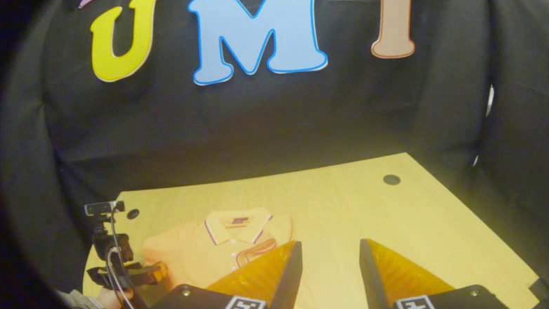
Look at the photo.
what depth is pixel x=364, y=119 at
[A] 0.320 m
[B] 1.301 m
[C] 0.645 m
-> [C]
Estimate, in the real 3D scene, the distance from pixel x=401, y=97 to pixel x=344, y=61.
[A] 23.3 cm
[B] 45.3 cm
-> [A]
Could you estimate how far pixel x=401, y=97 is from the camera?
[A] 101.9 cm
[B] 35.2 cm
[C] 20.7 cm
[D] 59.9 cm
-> [D]
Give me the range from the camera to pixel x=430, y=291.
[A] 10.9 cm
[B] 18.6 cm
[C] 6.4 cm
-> [C]
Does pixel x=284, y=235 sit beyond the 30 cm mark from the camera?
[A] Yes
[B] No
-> [A]
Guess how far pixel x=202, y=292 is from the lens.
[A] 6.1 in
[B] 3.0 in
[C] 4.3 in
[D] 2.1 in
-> [B]
